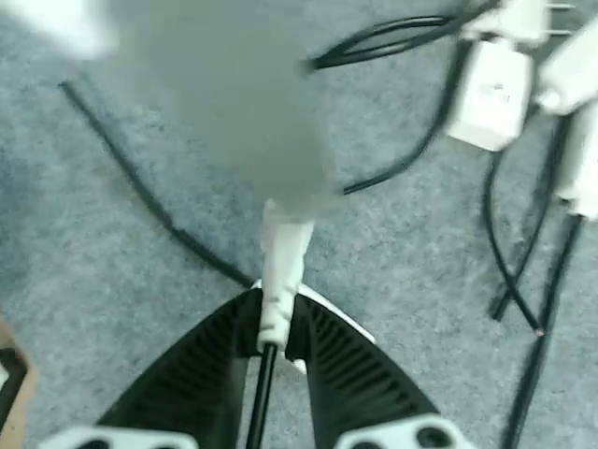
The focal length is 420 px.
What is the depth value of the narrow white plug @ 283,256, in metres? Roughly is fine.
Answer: 0.13 metres
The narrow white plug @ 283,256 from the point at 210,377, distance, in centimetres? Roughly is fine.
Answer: 4 centimetres
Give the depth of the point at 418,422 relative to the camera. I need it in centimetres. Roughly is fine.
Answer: 8 centimetres
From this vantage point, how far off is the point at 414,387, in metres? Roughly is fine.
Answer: 0.09 metres
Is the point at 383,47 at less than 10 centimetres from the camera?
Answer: no
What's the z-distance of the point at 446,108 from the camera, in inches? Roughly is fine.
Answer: 9 inches
